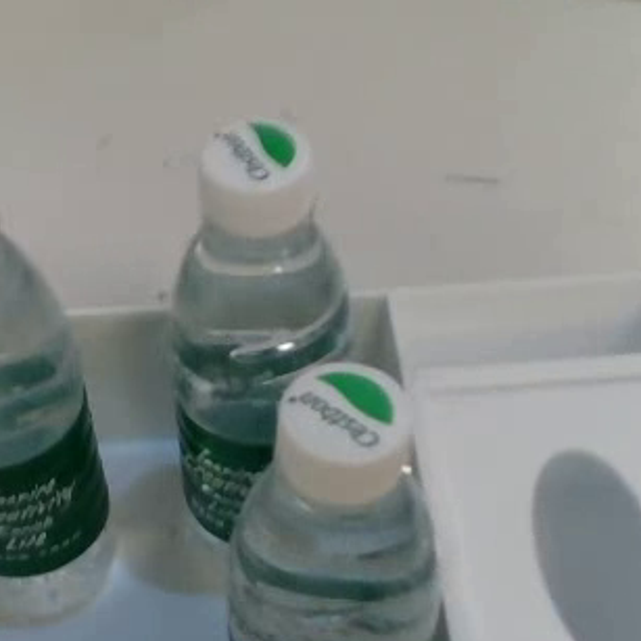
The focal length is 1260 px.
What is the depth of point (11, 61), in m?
0.695
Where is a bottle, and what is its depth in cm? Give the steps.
Location: (335, 585)
Endpoints: (230, 570), (435, 570)
Apparent span = 435 - 230 = 205 px
True span ~ 5.4 cm
Distance from the camera = focal length * true span / apparent span = 1260 * 5.4 / 205 = 33.2 cm
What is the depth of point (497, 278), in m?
0.584
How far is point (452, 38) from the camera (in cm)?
69.8
